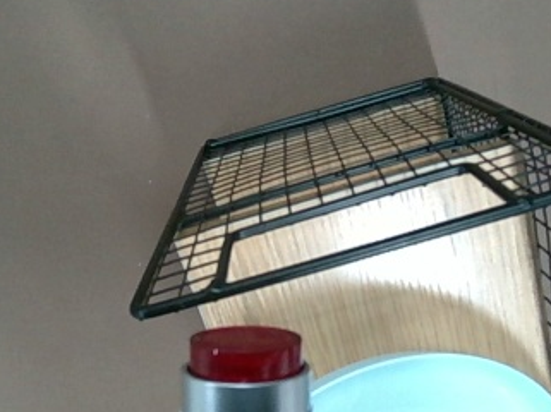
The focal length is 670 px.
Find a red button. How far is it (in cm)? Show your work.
Location: (246, 352)
Endpoints: (191, 354), (301, 354)
Apparent size = 301 - 191 = 110 px
True size: about 2.2 cm
Depth = focal length * true size / apparent size = 670 * 2.2 / 110 = 13.4 cm
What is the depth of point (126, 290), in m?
0.47
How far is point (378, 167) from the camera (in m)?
0.28
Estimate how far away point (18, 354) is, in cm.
48.8
